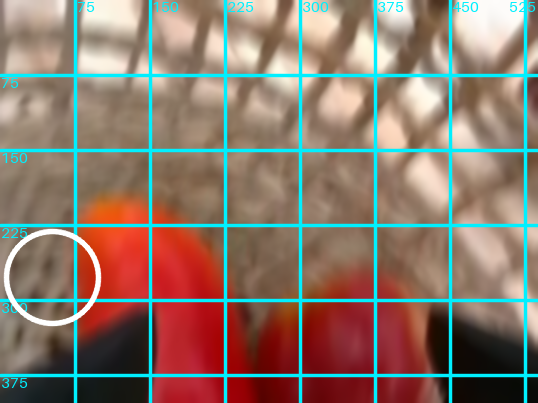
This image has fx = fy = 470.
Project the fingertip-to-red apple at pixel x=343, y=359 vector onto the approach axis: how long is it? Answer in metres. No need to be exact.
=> 0.03 metres.
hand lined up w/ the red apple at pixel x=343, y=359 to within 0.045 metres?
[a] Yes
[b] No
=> [a]
